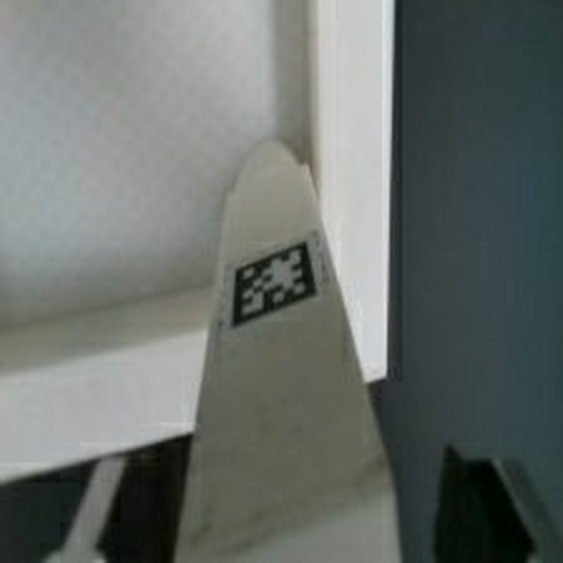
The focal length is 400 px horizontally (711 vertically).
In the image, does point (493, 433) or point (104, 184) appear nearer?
point (104, 184)

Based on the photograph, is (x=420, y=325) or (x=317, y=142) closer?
(x=317, y=142)

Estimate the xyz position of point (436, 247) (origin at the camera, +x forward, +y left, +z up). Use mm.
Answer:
(199, -75, 8)

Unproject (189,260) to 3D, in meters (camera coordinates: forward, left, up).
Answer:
(0.183, 0.044, 0.004)

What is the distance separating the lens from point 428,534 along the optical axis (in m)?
0.242

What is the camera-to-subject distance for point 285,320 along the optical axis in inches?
3.50

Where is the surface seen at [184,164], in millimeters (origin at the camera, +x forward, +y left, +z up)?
(174, 44, 28)

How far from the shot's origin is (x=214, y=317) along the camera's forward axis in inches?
3.78

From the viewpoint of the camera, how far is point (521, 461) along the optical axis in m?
0.236

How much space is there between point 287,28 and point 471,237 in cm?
10.9

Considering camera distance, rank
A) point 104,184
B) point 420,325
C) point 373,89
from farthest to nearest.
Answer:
point 420,325, point 104,184, point 373,89

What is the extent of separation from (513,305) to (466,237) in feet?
0.125

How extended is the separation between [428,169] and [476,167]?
0.078 feet

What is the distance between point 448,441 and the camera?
22.7 cm

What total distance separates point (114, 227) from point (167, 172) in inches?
1.10

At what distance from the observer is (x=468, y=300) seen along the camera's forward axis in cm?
20.7

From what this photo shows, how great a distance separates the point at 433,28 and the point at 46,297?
0.608 feet

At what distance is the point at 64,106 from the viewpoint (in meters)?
0.164

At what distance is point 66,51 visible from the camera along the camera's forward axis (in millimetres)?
159

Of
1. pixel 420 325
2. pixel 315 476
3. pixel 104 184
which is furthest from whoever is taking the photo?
pixel 420 325

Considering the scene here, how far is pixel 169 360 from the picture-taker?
168mm

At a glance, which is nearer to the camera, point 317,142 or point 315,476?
point 315,476

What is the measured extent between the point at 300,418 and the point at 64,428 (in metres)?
0.141
